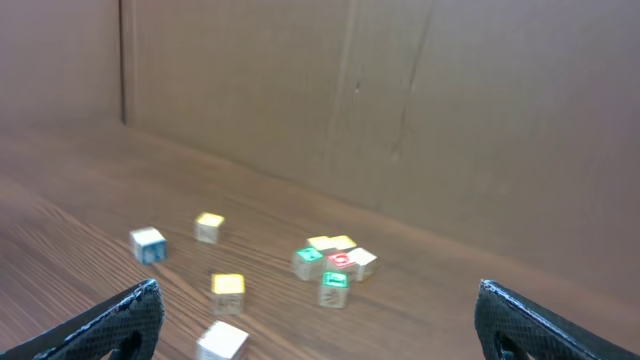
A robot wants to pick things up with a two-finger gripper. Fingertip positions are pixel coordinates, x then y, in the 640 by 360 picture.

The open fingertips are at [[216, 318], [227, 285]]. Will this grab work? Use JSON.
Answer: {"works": true}

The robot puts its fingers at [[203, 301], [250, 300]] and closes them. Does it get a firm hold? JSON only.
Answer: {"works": true}

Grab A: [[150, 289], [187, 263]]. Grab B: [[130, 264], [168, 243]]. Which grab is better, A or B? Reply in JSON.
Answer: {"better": "B", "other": "misses"}

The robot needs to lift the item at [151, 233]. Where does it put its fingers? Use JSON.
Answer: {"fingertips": [[117, 251], [180, 253]]}

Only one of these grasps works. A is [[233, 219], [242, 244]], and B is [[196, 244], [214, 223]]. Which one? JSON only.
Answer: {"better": "B", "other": "misses"}

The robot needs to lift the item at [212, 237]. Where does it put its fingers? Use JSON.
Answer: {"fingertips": [[194, 230], [227, 238]]}

